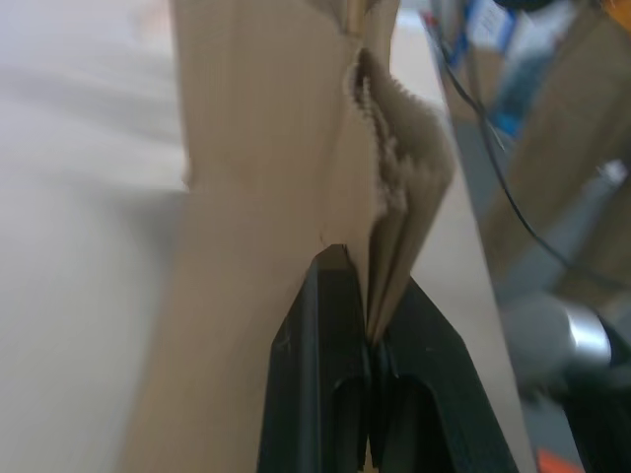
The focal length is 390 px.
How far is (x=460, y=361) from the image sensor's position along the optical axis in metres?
0.06

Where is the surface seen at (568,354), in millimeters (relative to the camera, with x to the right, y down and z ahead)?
(222, 104, 343)

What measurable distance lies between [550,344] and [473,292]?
0.20 metres

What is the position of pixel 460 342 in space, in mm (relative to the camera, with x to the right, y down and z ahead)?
(23, 17, 64)

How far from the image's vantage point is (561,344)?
350 mm

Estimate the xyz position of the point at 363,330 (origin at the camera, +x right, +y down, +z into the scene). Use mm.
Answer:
(7, 15, 63)

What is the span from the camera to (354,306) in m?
0.07

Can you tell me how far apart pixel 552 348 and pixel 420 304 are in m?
0.36

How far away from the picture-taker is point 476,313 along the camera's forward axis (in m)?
0.21

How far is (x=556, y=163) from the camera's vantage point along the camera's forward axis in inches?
35.48

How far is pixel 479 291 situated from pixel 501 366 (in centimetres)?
4.5

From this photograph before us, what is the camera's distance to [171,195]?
0.24 m

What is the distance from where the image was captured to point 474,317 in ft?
0.67

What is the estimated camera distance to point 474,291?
0.715 ft

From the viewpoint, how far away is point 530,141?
0.92 m
